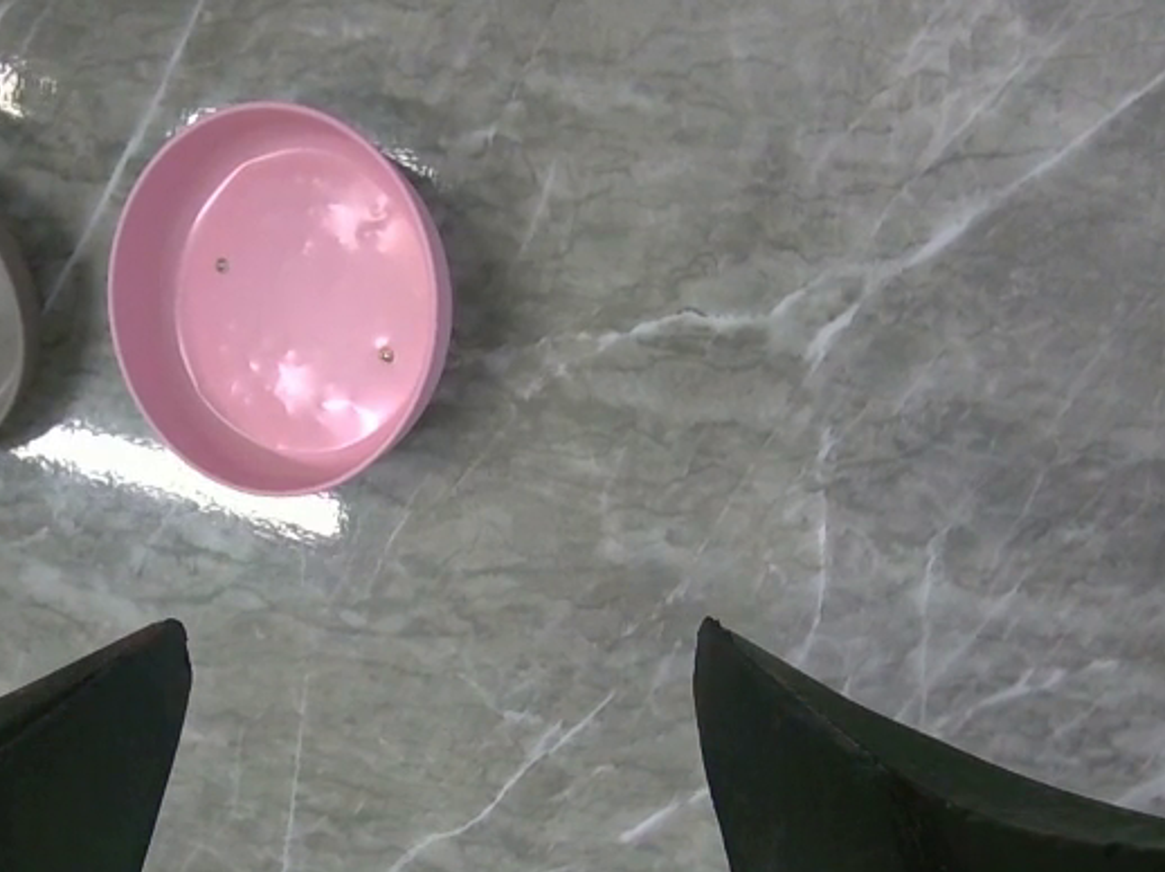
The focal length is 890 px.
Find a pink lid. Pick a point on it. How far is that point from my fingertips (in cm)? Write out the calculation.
Where the fingertips would meet: pixel (434, 644), depth ≈ 14.9 cm
Pink lid: pixel (277, 259), depth ≈ 27.7 cm
Ahead = object depth - fingertip depth = 27.7 - 14.9 = 12.8 cm
Right of the fingertips ≈ -5.4 cm
Down from the fingertips ≈ -10.5 cm
Distance = √(ahead² + right² + down²) = √(12.8² + (-5.4)² + (-10.5)²) = 17.4 cm
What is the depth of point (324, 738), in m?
0.325
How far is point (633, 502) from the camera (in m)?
0.287
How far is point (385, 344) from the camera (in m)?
0.271
